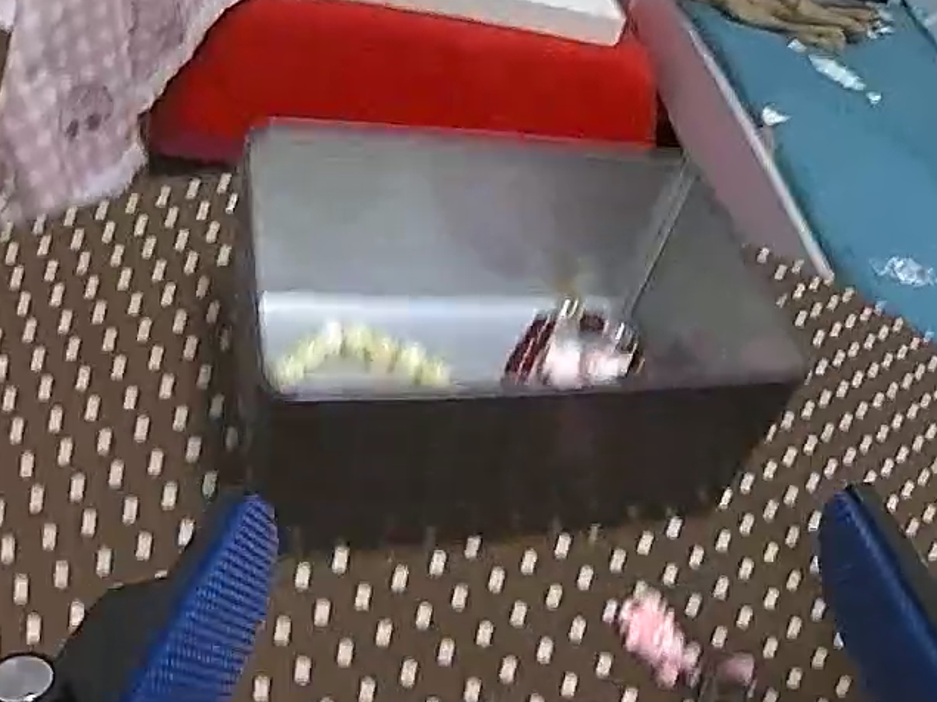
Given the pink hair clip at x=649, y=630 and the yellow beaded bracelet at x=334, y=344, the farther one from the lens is the yellow beaded bracelet.
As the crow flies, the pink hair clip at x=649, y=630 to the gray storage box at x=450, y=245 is 134 millimeters.
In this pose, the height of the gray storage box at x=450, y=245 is 67 millimeters.
